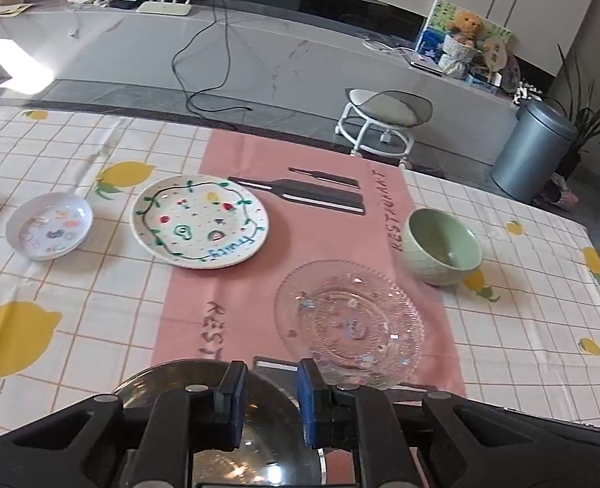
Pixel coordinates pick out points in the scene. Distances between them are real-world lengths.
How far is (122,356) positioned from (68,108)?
1.317 metres

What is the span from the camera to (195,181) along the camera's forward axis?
472mm

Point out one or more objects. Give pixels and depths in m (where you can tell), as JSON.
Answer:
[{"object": "small white sticker dish", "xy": [49, 226], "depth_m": 0.376}, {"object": "green bowl", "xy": [444, 246], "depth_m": 0.488}, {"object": "clear glass plate", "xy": [349, 325]}, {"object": "steel bowl", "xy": [262, 431]}, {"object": "white painted plate", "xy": [200, 221], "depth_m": 0.432}, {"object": "stool", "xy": [382, 117], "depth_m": 1.312}]

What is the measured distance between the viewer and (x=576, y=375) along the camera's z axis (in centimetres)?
42.3

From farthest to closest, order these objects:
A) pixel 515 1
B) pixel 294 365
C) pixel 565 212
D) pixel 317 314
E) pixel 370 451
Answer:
pixel 565 212, pixel 515 1, pixel 317 314, pixel 294 365, pixel 370 451

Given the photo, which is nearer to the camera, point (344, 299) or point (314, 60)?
point (344, 299)

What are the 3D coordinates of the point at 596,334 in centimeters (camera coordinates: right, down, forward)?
(43.5, 12.2, 48.9)

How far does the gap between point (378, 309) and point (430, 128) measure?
1422 mm

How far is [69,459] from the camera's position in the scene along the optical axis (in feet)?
0.194

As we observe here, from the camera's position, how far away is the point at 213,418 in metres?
0.095

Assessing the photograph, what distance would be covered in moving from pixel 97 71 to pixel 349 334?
1.547 metres

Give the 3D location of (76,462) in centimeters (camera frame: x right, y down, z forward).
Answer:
(-3.9, 3.8, 5.9)

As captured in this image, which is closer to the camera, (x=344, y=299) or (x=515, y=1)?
(x=344, y=299)

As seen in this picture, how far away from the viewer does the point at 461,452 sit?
0.067m

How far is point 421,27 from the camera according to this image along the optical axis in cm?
161.0

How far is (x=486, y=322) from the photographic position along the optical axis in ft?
1.465

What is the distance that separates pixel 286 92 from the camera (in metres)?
1.538

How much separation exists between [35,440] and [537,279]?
61.9 centimetres
